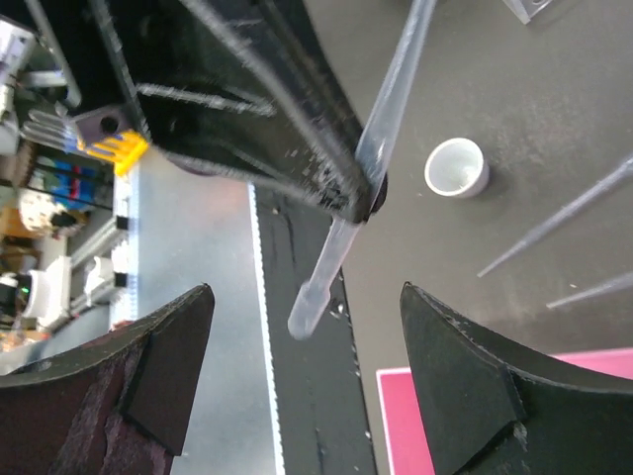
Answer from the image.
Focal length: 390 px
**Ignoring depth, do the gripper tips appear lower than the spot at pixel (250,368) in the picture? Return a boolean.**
False.

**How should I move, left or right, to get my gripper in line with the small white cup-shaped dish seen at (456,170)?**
Looks like right.

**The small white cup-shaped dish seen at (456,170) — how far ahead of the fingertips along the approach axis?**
16.5 centimetres or so.

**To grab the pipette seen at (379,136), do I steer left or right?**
The pipette seen at (379,136)? right.

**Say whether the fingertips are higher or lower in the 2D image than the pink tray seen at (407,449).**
The fingertips are higher in the 2D image.

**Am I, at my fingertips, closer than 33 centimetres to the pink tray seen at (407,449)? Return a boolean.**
True

